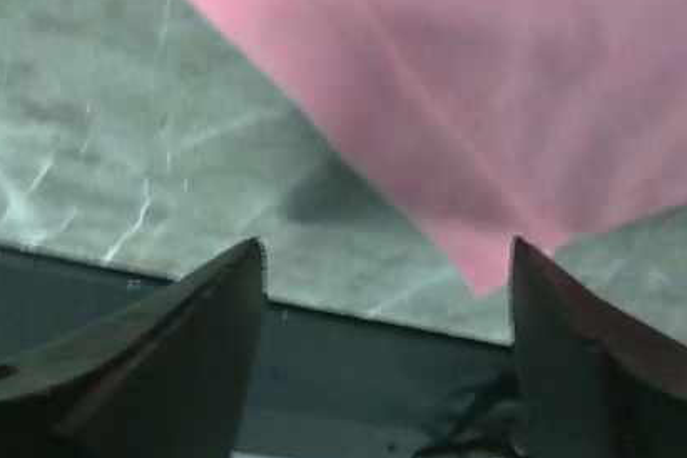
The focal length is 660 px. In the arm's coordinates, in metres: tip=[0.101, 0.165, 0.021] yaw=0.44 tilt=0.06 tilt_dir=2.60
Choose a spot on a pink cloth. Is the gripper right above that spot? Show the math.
Pink cloth: at (567, 7)
Going straight down, the gripper lands at: (387, 211)
Error right in the picture ≈ 0.033 m
Error up in the picture ≈ 0.058 m
Picture right, in the arm's axes = (cos(yaw), sin(yaw)) = (cos(0.44), sin(0.44)) = (0.905, 0.426)
Picture up, in the arm's axes = (-sin(yaw), cos(yaw)) = (-0.426, 0.905)
Move = error right × picture right + error up × picture up = 0.033 × (0.905, 0.426) + 0.058 × (-0.426, 0.905) = (0.005, 0.067) m
Goal = tip + move = (0.101, 0.165) + (0.005, 0.067) = (0.106, 0.232) m
Length of the move = √(0.005² + 0.067²) = 0.067 m
Lined up (within 0.02 m)? 0.067 ≥ 0.02, so no
